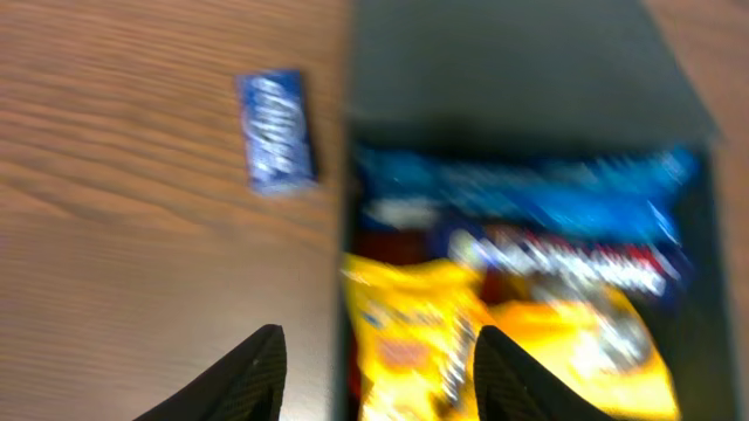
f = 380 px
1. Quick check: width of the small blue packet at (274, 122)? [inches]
About 1.5 inches
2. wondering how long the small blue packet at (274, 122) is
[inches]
About 3.1 inches
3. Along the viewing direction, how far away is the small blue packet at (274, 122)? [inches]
About 9.3 inches
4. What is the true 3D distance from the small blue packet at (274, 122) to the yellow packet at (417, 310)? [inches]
About 5.6 inches
